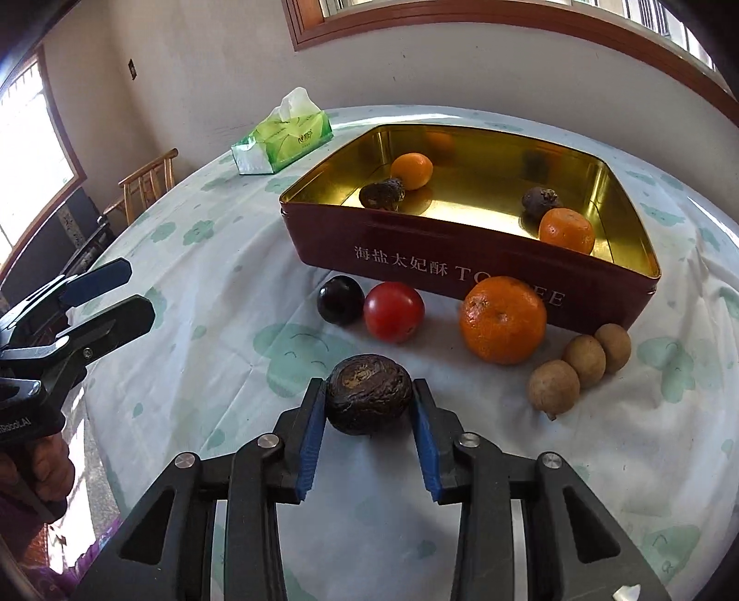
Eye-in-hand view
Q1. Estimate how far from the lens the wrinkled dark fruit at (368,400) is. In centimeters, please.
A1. 10.3 cm.

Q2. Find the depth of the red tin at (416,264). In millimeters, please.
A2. 152 mm.

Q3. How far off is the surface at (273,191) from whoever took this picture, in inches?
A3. 11.8 in.

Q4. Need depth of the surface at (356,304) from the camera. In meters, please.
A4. 0.152 m.

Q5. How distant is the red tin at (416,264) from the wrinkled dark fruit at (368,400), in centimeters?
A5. 8.2 cm.

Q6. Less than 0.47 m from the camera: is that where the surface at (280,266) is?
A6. Yes.

